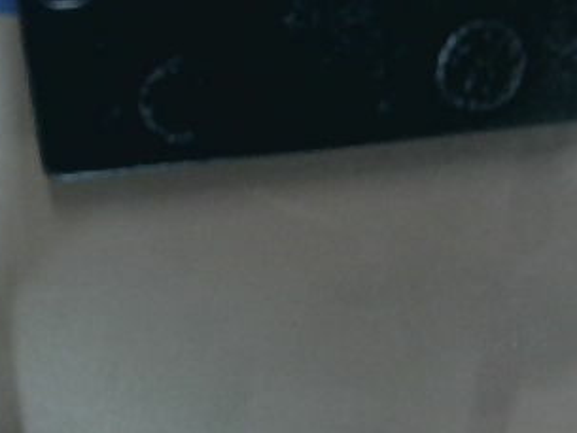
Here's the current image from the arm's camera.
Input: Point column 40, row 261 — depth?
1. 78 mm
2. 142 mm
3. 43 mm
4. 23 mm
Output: 2
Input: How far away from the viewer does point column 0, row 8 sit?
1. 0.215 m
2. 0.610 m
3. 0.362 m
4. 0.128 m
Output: 4
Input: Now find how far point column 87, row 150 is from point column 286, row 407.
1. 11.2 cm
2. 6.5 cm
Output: 2
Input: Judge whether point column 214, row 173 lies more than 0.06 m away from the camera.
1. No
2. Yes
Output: 2
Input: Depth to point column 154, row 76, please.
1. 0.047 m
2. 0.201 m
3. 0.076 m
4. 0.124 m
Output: 4
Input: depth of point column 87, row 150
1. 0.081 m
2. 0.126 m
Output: 2
